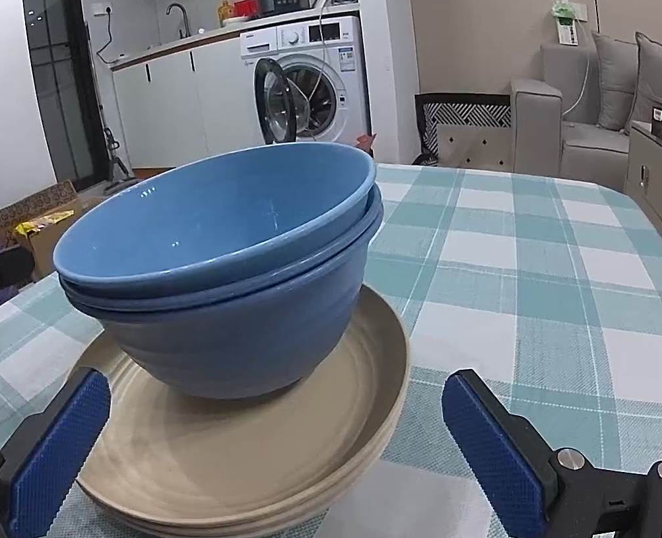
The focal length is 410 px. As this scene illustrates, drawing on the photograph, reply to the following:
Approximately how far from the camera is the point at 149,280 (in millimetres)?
121

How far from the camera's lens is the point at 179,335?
13.6 centimetres

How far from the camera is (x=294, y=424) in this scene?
196 millimetres

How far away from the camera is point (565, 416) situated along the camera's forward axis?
200 millimetres

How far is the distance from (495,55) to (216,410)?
2.23 meters

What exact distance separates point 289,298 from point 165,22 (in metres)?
3.23

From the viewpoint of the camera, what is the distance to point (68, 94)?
2061 mm

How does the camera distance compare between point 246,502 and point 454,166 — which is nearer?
point 246,502

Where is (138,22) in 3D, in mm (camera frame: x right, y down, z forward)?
(-1365, -1835, 2333)

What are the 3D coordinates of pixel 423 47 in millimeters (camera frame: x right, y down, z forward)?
(549, -1214, 1968)

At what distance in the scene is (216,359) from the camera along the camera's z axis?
15.1 cm

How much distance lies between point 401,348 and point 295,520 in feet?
0.32

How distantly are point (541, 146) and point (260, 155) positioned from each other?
137.3 centimetres

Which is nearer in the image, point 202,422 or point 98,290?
point 98,290

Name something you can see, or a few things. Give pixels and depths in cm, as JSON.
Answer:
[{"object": "table", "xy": [555, 305], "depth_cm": 29.4}]

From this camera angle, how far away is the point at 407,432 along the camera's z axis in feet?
0.68

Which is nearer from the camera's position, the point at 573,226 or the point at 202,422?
the point at 202,422

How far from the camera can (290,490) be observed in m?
0.16
